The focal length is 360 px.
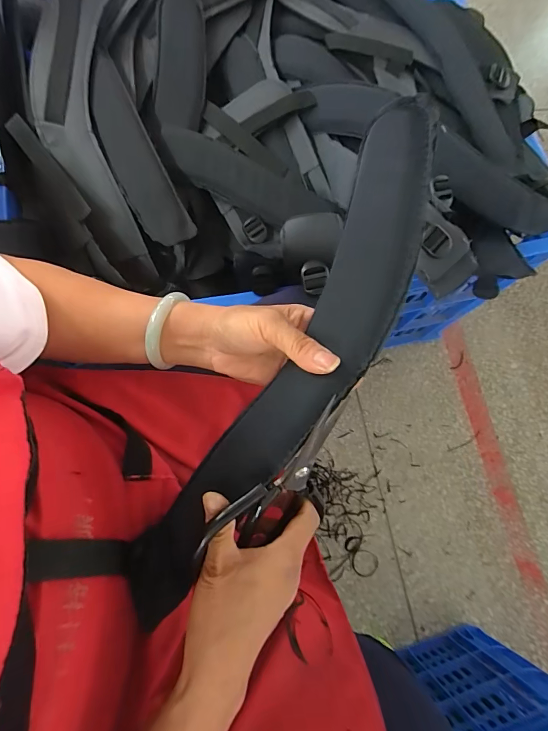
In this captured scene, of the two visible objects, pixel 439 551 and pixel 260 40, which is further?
pixel 439 551

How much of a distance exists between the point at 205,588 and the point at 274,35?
72.6 cm

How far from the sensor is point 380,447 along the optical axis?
0.842 metres

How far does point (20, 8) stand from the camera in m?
0.500

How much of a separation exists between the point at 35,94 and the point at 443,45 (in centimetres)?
60.2

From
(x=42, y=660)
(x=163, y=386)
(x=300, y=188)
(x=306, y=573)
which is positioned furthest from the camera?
(x=300, y=188)

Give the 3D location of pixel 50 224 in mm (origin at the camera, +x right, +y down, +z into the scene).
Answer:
(-320, -203, 520)

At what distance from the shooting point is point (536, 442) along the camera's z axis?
85.9 cm

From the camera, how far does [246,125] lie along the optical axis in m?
0.522

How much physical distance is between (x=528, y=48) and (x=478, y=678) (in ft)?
6.179

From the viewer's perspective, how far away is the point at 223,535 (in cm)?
26.3

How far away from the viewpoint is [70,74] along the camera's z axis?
48.0 cm

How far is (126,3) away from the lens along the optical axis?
52.7cm

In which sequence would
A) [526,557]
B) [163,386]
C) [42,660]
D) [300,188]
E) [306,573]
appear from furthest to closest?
1. [526,557]
2. [300,188]
3. [306,573]
4. [163,386]
5. [42,660]

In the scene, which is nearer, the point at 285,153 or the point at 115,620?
the point at 115,620

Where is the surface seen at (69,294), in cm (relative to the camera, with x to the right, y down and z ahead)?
(-17.8, -6.2, 31.6)

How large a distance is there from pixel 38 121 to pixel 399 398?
832 mm

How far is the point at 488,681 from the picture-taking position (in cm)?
57.5

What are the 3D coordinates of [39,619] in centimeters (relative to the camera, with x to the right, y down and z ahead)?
(-14.7, 15.9, 22.7)

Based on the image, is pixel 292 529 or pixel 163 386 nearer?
pixel 292 529

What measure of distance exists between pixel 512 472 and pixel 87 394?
2.962 ft

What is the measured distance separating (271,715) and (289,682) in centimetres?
2.8

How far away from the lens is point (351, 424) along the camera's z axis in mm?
842
